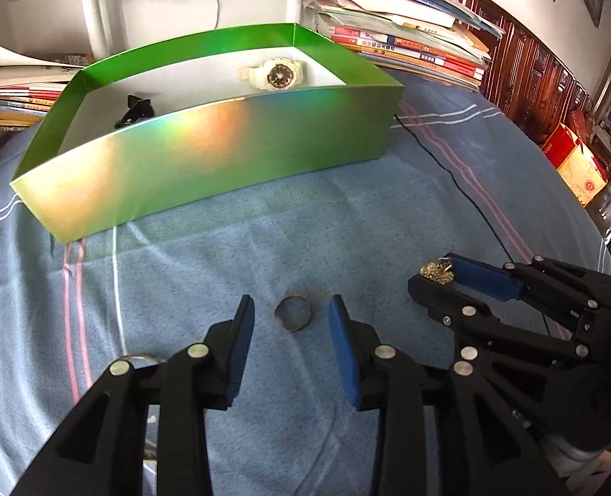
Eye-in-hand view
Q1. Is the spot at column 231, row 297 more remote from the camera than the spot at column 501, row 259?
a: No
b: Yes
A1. a

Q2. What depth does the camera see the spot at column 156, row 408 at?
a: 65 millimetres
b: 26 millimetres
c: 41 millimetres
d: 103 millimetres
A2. d

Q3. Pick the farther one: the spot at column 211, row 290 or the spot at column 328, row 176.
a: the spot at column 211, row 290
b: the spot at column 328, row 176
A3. b

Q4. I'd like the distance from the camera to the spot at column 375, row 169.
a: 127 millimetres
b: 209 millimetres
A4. b

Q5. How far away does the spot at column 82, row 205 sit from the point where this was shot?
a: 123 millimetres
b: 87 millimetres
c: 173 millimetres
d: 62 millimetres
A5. a

